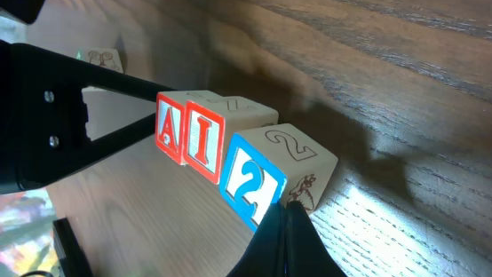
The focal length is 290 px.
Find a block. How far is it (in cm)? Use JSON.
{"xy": [279, 166], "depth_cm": 9.3}
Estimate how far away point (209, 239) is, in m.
0.185
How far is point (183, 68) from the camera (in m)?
0.185
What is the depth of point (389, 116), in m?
0.096
